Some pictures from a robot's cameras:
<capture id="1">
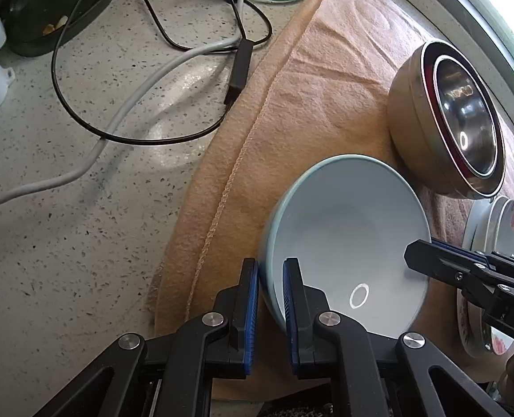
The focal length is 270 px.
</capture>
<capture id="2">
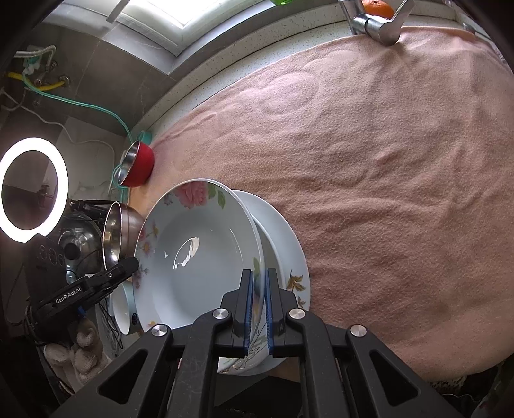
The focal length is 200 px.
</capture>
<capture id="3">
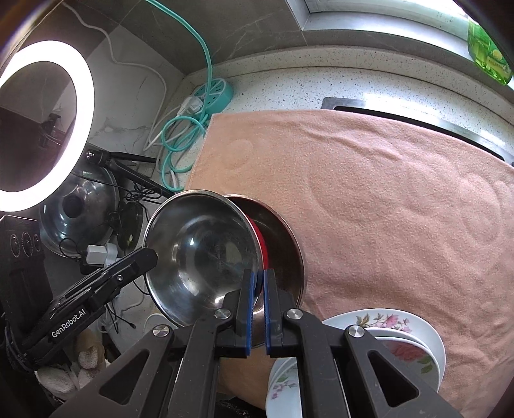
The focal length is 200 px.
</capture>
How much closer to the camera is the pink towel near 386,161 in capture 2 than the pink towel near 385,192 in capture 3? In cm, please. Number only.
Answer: 3.7
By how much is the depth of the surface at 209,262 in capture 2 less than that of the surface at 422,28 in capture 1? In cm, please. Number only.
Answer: 11.3
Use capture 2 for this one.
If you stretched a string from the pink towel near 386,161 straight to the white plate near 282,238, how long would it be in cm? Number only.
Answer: 11.7
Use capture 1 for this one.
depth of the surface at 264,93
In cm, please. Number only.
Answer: 18.3
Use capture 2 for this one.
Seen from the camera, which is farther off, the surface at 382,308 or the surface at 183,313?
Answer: surface at 183,313
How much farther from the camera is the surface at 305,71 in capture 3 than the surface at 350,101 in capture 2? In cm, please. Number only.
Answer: 13.4
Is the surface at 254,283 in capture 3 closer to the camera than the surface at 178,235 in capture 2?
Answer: yes
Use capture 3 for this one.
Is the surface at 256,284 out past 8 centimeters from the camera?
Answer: yes
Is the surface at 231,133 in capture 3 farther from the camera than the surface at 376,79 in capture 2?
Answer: yes
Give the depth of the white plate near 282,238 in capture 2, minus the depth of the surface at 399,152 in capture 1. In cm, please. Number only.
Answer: -4.0
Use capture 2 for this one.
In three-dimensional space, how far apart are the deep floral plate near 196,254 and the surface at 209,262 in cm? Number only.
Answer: 2.0
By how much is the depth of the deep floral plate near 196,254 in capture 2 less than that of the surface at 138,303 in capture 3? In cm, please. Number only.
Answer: 20.3
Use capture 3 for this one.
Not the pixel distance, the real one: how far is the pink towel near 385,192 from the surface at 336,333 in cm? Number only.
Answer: 17.4
